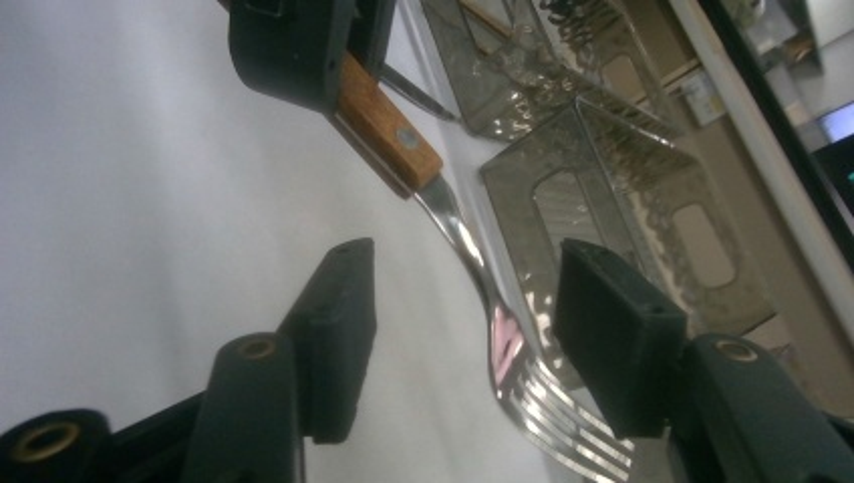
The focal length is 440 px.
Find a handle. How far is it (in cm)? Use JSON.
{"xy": [377, 123], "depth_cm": 10.1}
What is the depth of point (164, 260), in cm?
14.2
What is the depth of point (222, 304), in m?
0.15
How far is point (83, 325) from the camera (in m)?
0.12
